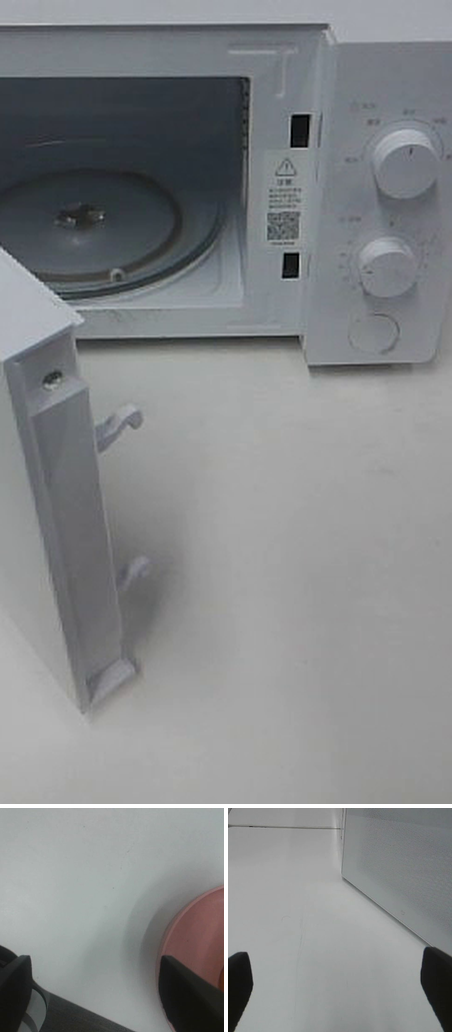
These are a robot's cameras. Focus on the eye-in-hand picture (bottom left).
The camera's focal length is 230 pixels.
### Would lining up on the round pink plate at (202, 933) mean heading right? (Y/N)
Y

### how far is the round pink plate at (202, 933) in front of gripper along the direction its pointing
roughly 14.4 centimeters

